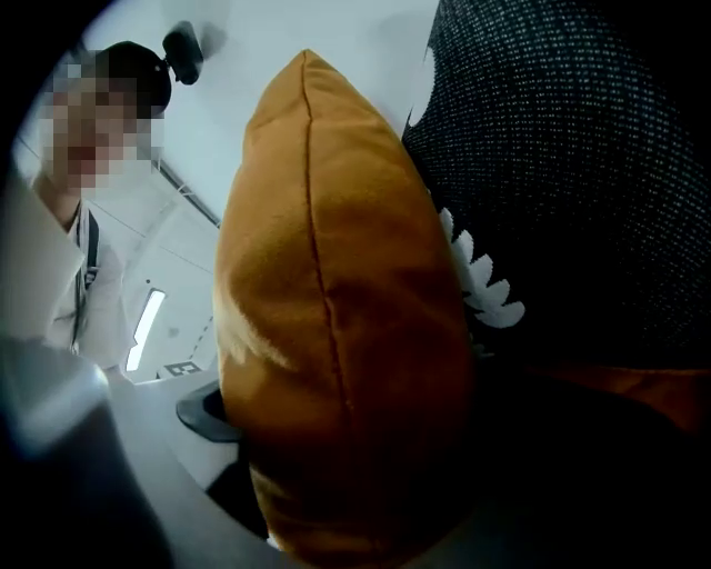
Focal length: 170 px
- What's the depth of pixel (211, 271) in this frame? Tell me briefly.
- 2.27 meters from the camera.
